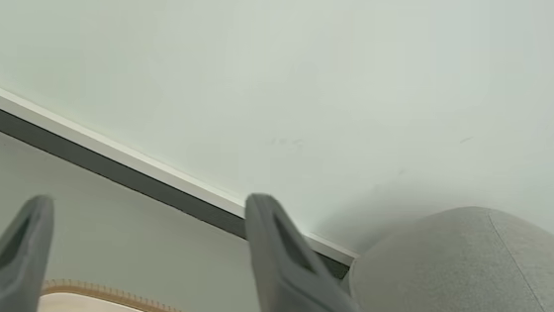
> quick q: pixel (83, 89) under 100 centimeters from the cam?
Yes.
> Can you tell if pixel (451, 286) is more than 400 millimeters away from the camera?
Yes.
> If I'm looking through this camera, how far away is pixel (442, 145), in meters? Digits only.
0.797
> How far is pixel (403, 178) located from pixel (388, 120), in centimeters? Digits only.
11.9
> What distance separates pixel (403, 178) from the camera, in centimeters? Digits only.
82.4
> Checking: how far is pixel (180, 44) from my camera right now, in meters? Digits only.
0.616
